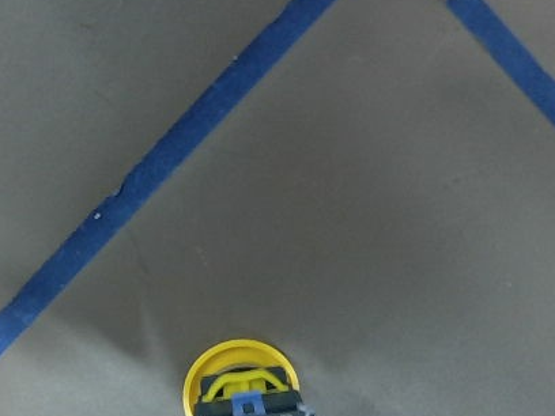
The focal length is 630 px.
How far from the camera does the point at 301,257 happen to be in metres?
0.209

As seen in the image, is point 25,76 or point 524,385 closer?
point 25,76

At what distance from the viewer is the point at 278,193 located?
206 mm

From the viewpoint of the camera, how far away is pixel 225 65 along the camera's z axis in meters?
0.200

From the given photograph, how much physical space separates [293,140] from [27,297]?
0.326 feet

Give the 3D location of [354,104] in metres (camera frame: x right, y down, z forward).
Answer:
(0.024, -0.033, 0.207)

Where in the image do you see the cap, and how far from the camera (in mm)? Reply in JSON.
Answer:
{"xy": [237, 370], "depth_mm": 188}

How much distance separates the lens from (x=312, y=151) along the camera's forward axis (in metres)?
0.206

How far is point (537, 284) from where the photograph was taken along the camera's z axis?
0.726 feet

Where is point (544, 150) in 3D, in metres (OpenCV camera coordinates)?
(0.088, -0.019, 0.217)

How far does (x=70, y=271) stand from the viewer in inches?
7.82

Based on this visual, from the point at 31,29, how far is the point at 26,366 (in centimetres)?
10.7

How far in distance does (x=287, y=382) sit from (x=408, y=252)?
6.1cm

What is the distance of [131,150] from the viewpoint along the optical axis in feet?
0.650

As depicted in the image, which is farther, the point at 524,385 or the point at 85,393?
the point at 524,385

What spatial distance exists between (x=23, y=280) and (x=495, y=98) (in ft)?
0.537

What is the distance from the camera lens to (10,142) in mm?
193
